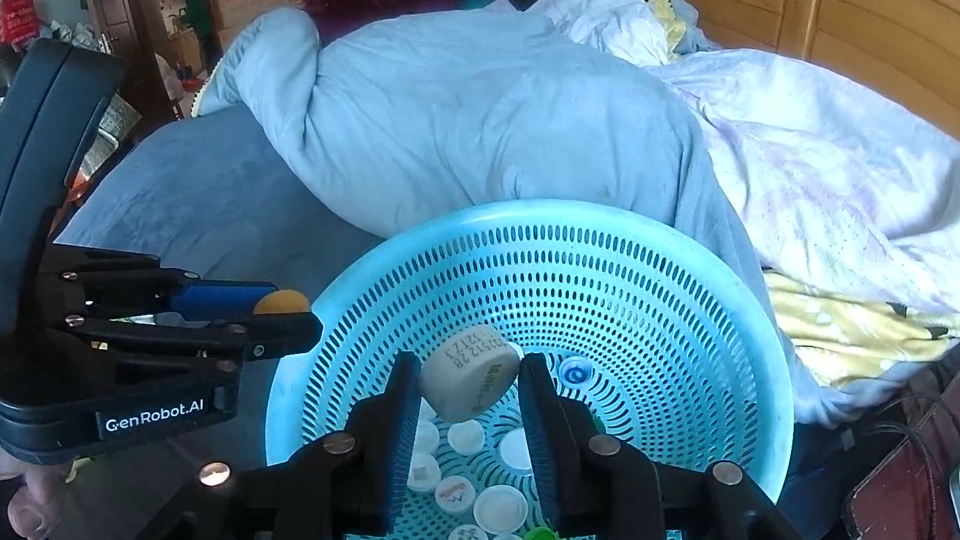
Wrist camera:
Operator: If the robot pushed the orange cap near (280, 302) sideways toward the white printed cap near (469, 377), would it push to the right or left, as seen by the camera?
Robot: right
Operator: With view-space z negative in front of the camera, would the orange cap near (280, 302) or the white printed cap near (469, 377) have a z of smaller magnitude? Answer the orange cap near (280, 302) or the white printed cap near (469, 377).
Robot: the white printed cap
Operator: In standard pixel coordinates, does the orange cap near (280, 302) have a smaller x-coordinate than the white printed cap near (469, 377)?
Robot: yes
Operator: Suppose a leash fixed at the camera lets a toy go as far as the white printed cap near (469, 377) at most. Could the toy get to the orange cap near (280, 302)?
Robot: no
